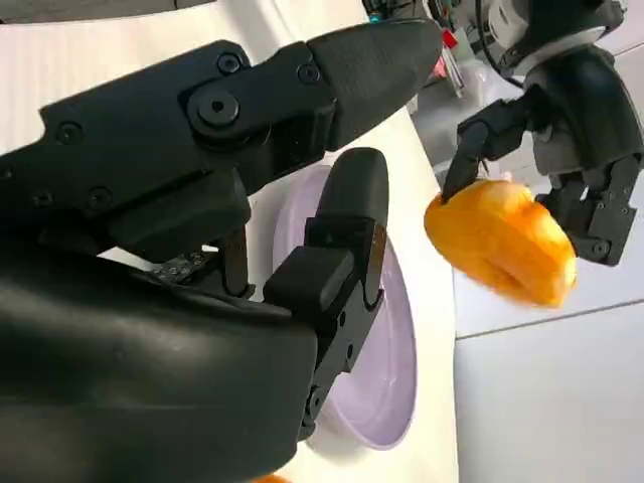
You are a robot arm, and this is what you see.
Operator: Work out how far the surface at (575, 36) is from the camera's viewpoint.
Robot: Roughly 21.5 centimetres
